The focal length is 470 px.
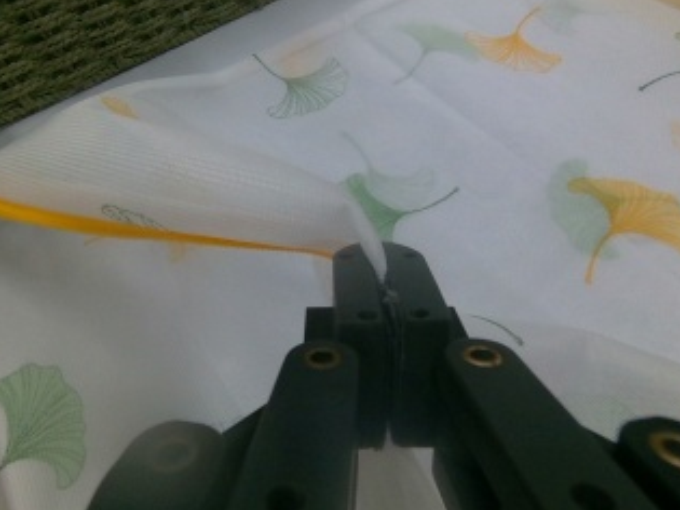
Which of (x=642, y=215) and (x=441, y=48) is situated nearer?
(x=642, y=215)

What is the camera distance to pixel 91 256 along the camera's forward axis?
20.5cm

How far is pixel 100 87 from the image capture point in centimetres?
27.2

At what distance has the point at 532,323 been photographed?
0.18 meters

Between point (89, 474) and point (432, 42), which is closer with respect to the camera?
point (89, 474)

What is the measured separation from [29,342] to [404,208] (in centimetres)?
16.6

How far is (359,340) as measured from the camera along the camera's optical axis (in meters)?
0.08

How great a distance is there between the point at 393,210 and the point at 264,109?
0.10 m

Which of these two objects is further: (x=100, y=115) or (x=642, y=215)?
(x=642, y=215)

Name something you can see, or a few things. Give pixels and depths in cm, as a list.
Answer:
- cloth (234, 191): 12.8 cm

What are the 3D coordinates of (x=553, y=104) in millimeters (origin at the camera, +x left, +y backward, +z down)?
(-114, -250, -80)

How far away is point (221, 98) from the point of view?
260mm

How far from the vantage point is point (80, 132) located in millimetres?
150

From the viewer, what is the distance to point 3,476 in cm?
15.8

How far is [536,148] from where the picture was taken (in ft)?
0.76

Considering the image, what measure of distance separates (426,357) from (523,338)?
11.4 centimetres

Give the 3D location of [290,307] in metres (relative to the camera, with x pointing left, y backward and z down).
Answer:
(0.020, -0.188, 0.021)

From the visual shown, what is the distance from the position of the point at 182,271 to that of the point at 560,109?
0.680 ft
